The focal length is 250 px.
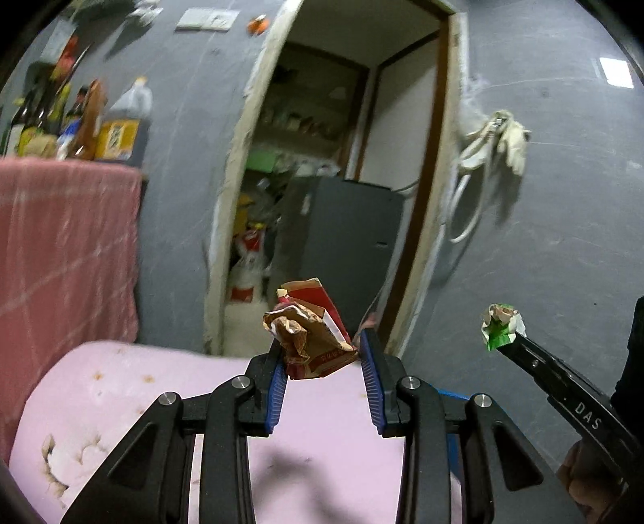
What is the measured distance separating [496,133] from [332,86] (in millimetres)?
1610

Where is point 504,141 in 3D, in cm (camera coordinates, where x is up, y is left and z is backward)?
(39.7, -58.7, -57.3)

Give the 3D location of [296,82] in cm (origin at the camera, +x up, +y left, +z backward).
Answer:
(146.8, 20.8, -164.1)

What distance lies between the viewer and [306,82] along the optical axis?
1661 mm

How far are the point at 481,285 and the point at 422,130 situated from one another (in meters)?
0.909

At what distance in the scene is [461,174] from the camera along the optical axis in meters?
0.710

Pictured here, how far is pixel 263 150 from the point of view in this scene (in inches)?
68.03

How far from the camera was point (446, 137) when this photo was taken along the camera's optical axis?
0.785 meters

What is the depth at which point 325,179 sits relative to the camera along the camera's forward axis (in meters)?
1.031

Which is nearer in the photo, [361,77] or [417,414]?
[417,414]

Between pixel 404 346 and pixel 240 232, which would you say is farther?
pixel 240 232

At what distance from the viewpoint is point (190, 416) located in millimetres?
61

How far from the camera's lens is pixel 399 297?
96.6cm

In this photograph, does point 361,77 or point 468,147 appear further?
point 361,77

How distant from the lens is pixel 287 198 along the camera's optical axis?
4.627ft

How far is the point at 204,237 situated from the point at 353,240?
2.388ft

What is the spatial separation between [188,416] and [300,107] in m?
2.113

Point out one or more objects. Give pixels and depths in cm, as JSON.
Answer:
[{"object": "green wrapper", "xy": [501, 324], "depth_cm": 12.9}, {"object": "pink table", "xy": [159, 387], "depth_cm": 21.3}]
